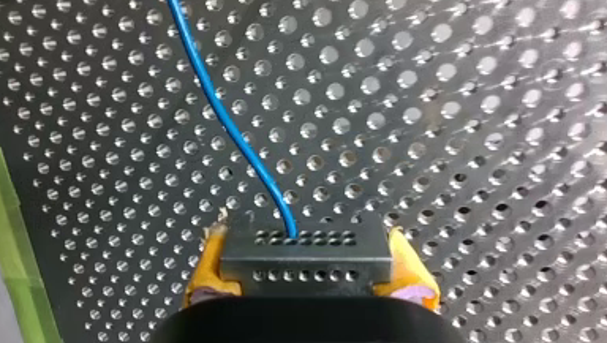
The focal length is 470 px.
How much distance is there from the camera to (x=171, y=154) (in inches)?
12.19

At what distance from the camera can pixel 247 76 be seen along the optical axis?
0.281m

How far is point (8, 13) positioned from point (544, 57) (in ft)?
1.057

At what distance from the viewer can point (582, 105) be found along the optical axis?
241 mm

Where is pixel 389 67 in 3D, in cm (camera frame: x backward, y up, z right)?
(-26.0, 5.6, 4.7)

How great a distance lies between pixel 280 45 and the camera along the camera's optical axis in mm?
274

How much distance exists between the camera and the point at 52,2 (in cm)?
30.0

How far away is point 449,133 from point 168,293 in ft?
0.738

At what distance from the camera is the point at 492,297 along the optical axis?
28.2cm

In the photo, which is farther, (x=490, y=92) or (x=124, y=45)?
(x=124, y=45)

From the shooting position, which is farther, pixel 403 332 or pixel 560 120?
pixel 560 120

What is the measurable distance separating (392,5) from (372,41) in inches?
0.80

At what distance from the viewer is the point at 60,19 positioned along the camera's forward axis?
30.2 centimetres

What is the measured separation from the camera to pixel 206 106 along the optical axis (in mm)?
293

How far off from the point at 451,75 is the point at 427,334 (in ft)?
0.654

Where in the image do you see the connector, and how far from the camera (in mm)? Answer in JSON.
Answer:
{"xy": [305, 247], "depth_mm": 116}

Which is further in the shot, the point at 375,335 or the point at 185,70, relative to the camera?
the point at 185,70

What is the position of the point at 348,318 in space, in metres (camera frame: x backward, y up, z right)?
(-0.079, -0.025, 0.008)
